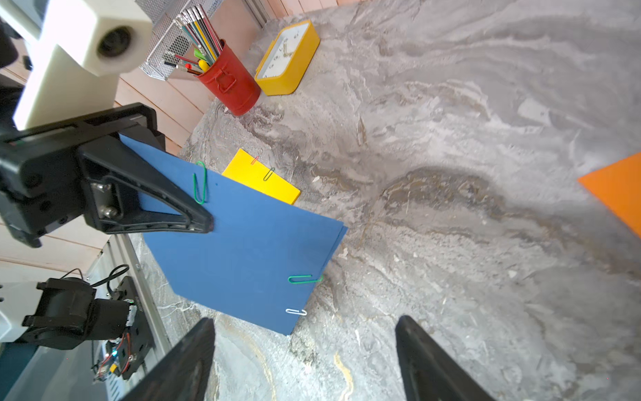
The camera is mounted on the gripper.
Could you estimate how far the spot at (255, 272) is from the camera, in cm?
I'd say 18.7 cm.

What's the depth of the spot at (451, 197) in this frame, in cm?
It's about 25.8 cm away.

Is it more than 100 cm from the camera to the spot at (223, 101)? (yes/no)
no

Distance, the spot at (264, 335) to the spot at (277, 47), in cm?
About 52.1 cm, straight-line.

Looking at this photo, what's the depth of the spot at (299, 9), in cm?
Approximately 59.2 cm.

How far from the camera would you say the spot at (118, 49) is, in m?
Somewhere near 0.108 m.

